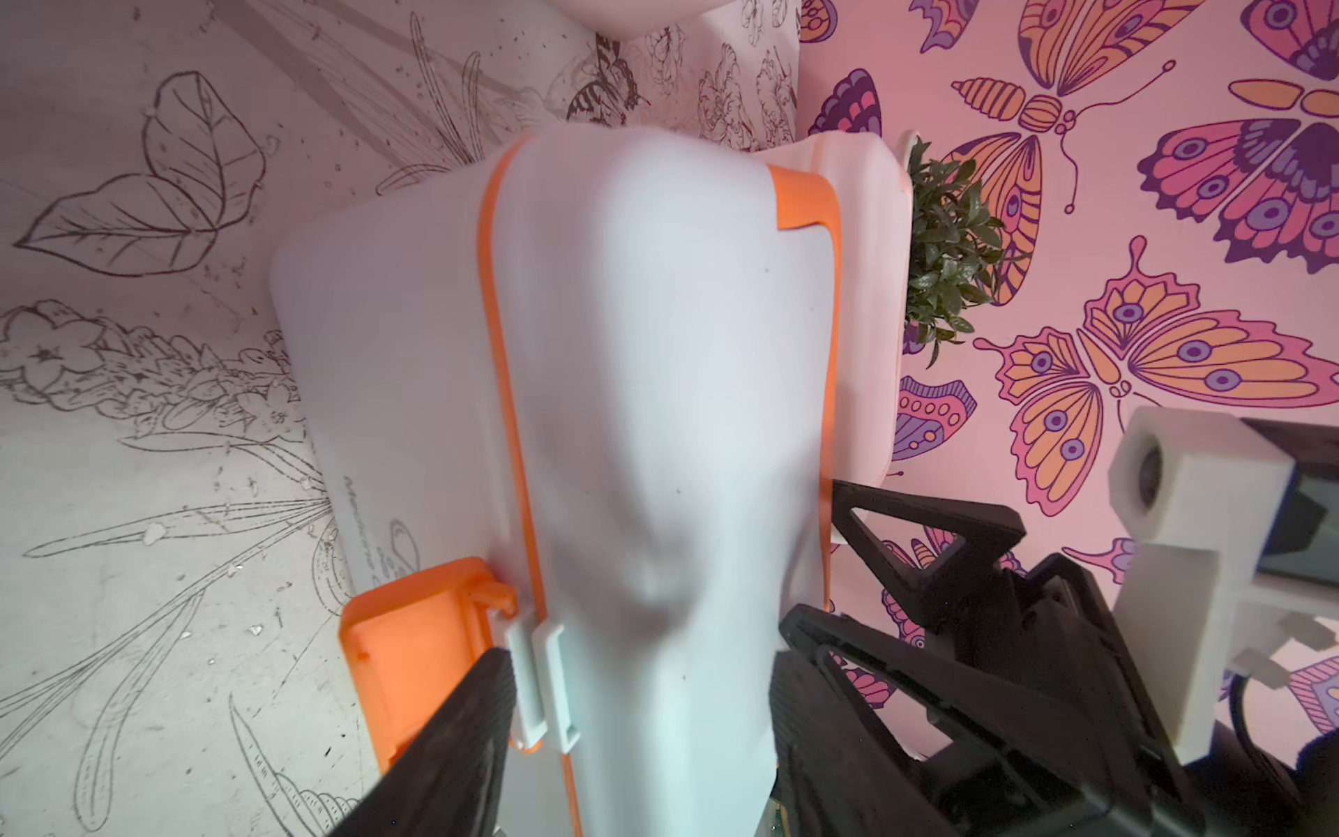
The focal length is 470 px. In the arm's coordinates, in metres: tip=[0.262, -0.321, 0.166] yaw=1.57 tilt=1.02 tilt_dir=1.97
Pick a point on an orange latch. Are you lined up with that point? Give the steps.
Orange latch: at (404, 637)
Going straight down, the gripper lands at: (622, 664)
Gap right in the image ≈ -0.025 m
Gap up in the image ≈ 0.005 m
Image right, in the arm's axes = (cos(yaw), sin(yaw)) = (cos(1.57), sin(1.57)) = (0.001, 1.000)
Image up, in the arm's axes = (-sin(yaw), cos(yaw)) = (-1.000, 0.001)
Move = gap right × image right + gap up × image up = -0.025 × (0.001, 1.000) + 0.005 × (-1.000, 0.001) = (-0.005, -0.025) m
Target = tip + move = (0.262, -0.321) + (-0.005, -0.025) = (0.257, -0.346) m
Length of the move = √((-0.005)² + (-0.025)²) = 0.025 m
Lined up (within 0.02 m)? 0.025 ≥ 0.02, so no
